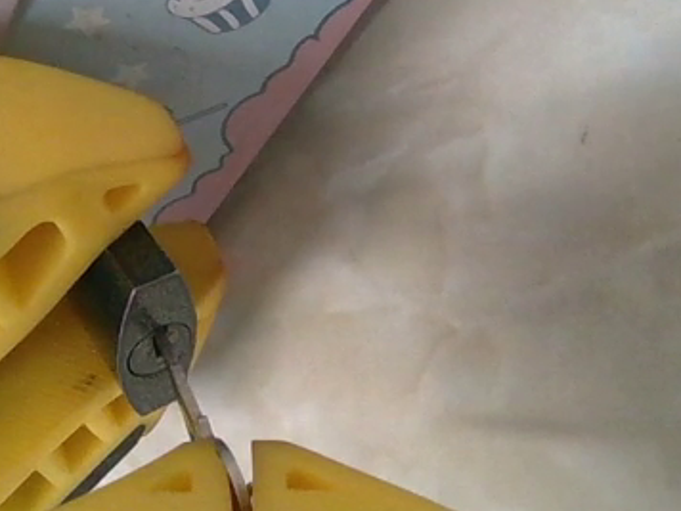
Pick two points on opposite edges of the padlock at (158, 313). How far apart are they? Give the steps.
Actual size ≈ 1.4 cm
Edge pixels: (111, 333), (192, 299)
Size in pixels = √((192 − 111)² + (333 − 299)²) = 88 px
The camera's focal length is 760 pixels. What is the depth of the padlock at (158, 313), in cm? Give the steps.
Distance = focal length × actual size ÷ size in pixels = 760 × 1.4 ÷ 88 = 12.1 cm
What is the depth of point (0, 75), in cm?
10.7
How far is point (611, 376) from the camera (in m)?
0.103
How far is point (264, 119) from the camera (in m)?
0.152
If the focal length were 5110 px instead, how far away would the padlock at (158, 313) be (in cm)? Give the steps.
Distance = focal length × actual size ÷ size in pixels = 5110 × 1.4 ÷ 88 = 81.3 cm
